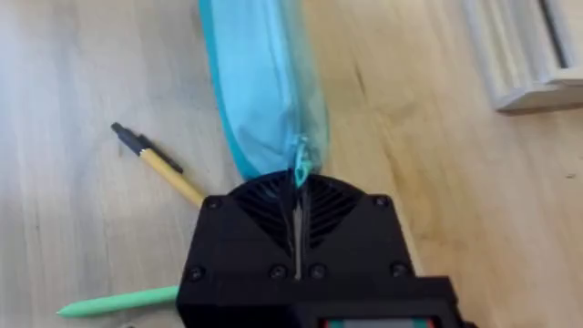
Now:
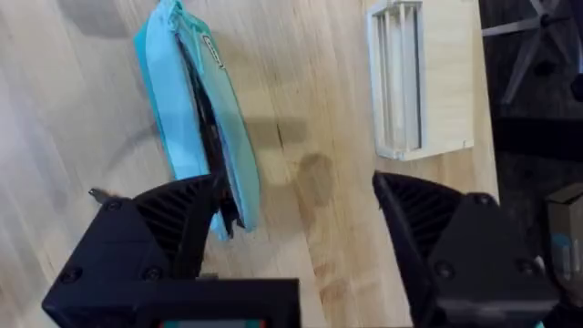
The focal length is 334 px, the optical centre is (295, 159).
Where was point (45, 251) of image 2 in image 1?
[34, 203]
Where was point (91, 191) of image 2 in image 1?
[114, 126]
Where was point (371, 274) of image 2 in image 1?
[528, 302]
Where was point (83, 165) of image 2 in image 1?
[111, 94]
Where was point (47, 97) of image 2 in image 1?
[90, 19]
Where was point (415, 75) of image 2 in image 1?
out of view
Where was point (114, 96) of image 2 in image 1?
[162, 22]
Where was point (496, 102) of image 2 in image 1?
out of view
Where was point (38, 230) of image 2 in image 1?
[35, 171]
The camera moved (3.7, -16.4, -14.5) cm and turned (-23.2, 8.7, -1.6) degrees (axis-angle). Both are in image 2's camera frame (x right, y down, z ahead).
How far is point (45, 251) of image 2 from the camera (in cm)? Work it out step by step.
Same point in image 1: (34, 203)
Lens distortion: small
Corrected for the turn = (34, 203) rotated by (23.2, -8.7, 1.6) degrees = (-71, 51)
Parallax in y = 51 - 251 = -200 px
Pixels from centre = 51 - 159 = -108 px
Depth = (focal length * move down - pixels from centre * move ahead) / parallax = (334 * (-16.4) - (-108) * (-14.5)) / (-200) = (-5477.6 - 1566) / (-200) = -7043.6 / (-200) = 35.2 cm
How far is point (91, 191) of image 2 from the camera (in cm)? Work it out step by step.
Same point in image 1: (114, 126)
Lens distortion: small
Corrected for the turn = (114, 126) rotated by (23.2, -8.7, 1.6) degrees = (10, -46)
Parallax in y = -46 - 191 = -237 px
Pixels from centre = -46 - 159 = -205 px
Depth = (focal length * move down - pixels from centre * move ahead) / parallax = (334 * (-16.4) - (-205) * (-14.5)) / (-237) = (-5477.6 - 2972.5) / (-237) = -8450.1 / (-237) = 35.7 cm
